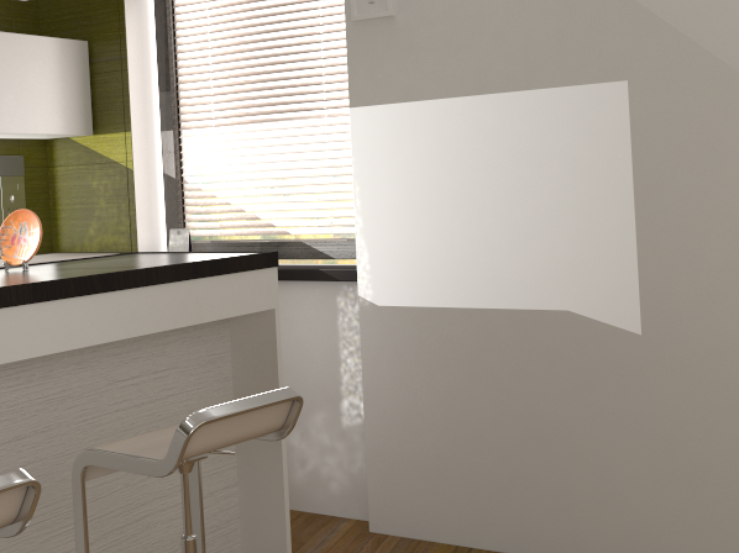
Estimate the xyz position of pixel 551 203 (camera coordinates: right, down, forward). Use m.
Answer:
(0.63, -0.25, 3.76)

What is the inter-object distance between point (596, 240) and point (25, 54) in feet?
8.52

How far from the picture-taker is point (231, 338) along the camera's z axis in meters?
3.88

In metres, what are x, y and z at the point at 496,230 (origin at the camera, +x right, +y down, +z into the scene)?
(0.45, -0.17, 3.88)

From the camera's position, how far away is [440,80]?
155 inches

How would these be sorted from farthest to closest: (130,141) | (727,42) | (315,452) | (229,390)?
(130,141)
(315,452)
(229,390)
(727,42)

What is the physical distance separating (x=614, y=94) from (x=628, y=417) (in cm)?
108

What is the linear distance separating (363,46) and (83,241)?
1.83m

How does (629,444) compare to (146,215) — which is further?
(146,215)

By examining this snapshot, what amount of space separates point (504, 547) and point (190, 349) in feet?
4.39

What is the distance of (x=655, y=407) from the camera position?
143 inches

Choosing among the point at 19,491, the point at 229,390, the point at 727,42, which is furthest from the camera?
the point at 229,390

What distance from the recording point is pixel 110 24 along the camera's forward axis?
492 cm

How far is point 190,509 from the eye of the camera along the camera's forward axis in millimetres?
2783

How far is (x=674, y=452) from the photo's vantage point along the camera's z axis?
143 inches

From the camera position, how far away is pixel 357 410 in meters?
4.41

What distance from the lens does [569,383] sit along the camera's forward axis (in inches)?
149

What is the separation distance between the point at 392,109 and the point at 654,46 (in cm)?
100

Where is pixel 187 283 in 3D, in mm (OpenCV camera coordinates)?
(-562, 20, 3382)

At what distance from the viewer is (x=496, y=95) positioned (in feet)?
12.6

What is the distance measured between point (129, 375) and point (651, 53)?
6.45 ft

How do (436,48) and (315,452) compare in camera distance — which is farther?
(315,452)

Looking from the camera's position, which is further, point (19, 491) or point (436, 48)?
point (436, 48)
